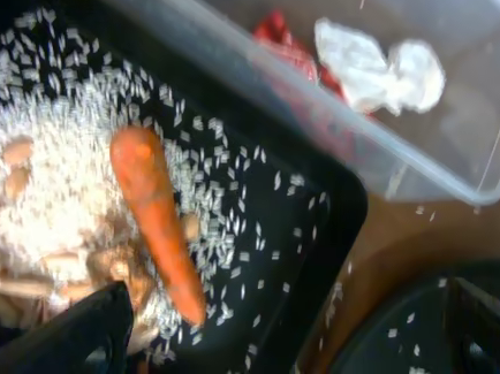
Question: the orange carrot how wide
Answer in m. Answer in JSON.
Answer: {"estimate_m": 0.024}

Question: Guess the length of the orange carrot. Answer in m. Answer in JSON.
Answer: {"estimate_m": 0.121}

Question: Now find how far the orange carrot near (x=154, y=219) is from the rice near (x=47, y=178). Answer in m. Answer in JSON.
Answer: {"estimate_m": 0.072}

